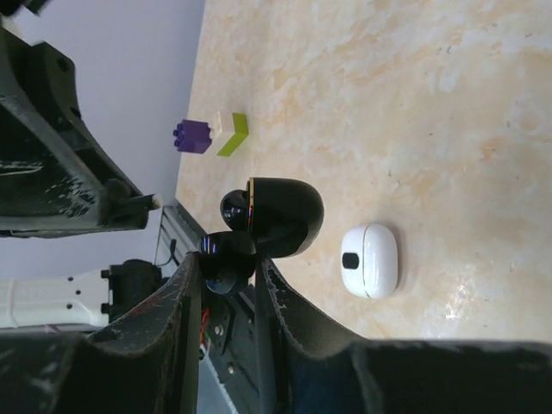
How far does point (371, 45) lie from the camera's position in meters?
0.31

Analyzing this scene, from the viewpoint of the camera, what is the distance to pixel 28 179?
0.422ft

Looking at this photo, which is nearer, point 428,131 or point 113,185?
point 113,185

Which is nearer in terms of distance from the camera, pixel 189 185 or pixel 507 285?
pixel 507 285

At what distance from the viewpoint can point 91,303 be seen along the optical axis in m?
0.44

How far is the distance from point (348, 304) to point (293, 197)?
0.668 feet

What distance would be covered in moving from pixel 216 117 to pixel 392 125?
259mm

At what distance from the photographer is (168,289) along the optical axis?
0.331ft

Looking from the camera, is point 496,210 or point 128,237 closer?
point 496,210

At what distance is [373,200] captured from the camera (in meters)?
0.30

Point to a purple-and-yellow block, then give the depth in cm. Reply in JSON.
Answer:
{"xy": [207, 136], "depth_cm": 49.0}

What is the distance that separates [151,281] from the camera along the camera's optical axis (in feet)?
1.62

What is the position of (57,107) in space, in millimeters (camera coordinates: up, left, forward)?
(48, 105, 169)

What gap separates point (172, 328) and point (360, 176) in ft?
0.84

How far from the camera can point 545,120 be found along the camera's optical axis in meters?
0.20

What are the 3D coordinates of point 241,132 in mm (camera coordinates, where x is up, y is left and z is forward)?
(97, 45, 483)

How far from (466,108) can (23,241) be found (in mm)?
773

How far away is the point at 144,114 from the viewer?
2.391 feet
